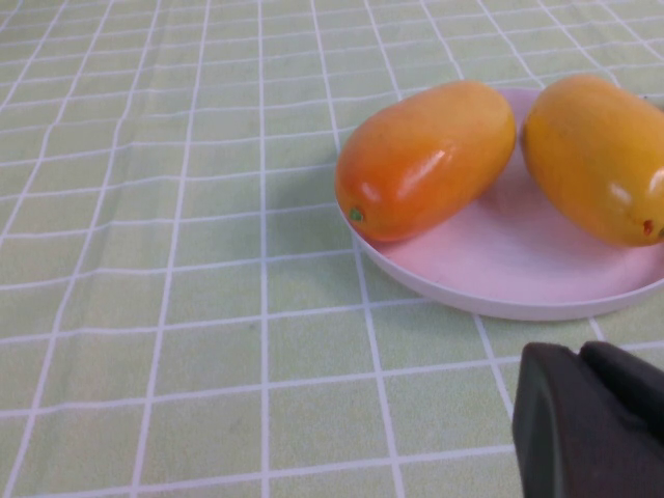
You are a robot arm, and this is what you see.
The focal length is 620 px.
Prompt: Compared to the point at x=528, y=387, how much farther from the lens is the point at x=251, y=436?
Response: Depth difference is 14 cm.

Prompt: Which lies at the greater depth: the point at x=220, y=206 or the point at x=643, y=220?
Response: Looks like the point at x=220, y=206.

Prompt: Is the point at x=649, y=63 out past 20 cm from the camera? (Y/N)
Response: Y

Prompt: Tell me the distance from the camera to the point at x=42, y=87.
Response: Looks like 49 cm.

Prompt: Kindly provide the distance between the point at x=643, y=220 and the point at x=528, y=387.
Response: Around 20 cm.

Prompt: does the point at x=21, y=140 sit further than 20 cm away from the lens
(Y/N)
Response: Y

